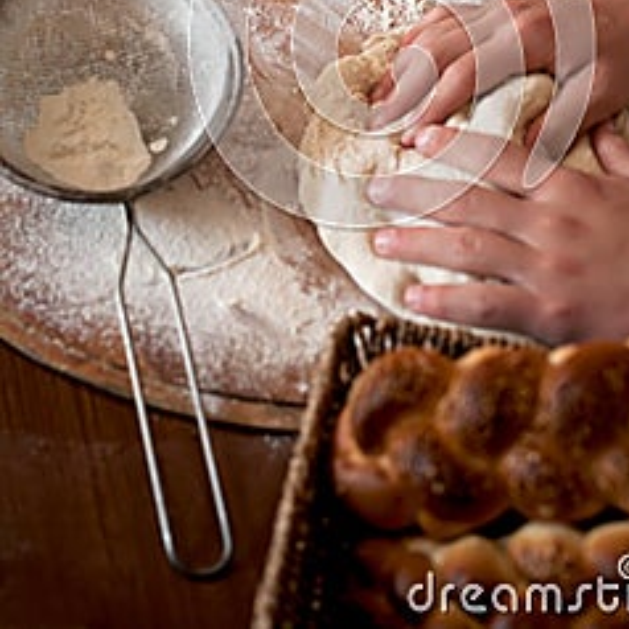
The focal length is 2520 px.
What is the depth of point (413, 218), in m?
1.302
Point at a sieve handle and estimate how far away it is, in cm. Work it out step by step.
Location: (146, 421)
Opposite edges: (125, 204), (207, 577)
Size in pixels = sqrt((207 - 125)**2 + (577 - 204)**2) = 382 px
Actual size ~ 17.9 cm
Depth = focal length * actual size / size in pixels = 2520 * 17.9 / 382 = 118.1 cm
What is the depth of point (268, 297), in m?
1.284
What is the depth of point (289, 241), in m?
1.310
